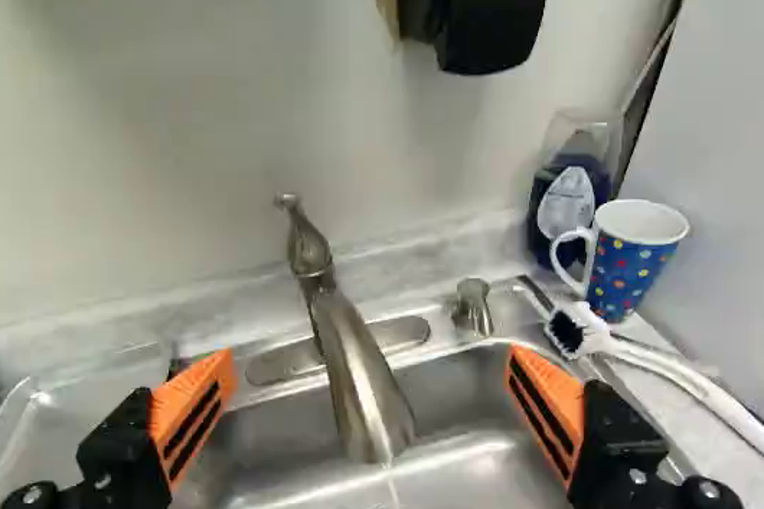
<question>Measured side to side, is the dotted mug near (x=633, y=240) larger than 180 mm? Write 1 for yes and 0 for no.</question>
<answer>0</answer>
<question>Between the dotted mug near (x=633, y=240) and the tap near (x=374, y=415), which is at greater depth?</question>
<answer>dotted mug</answer>
